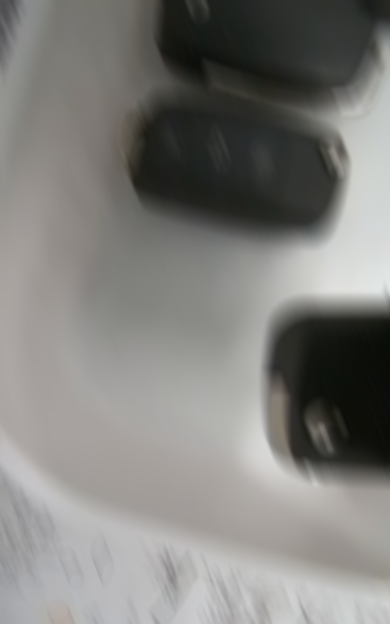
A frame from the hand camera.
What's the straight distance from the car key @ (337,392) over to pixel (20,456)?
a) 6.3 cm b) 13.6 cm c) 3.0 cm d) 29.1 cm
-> a) 6.3 cm
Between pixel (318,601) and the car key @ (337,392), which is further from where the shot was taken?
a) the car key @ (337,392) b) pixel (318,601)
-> b) pixel (318,601)
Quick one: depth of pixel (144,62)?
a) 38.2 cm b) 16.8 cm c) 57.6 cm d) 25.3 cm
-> b) 16.8 cm
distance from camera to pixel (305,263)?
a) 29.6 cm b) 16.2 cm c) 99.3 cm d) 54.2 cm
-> b) 16.2 cm
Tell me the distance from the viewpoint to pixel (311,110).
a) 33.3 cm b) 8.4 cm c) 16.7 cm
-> c) 16.7 cm
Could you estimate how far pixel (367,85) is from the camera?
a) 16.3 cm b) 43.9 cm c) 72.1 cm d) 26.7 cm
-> a) 16.3 cm
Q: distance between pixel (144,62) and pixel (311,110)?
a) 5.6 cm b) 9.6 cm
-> a) 5.6 cm
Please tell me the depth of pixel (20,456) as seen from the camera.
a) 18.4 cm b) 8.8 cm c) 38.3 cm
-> b) 8.8 cm
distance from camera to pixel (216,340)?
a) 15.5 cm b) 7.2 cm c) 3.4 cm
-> a) 15.5 cm
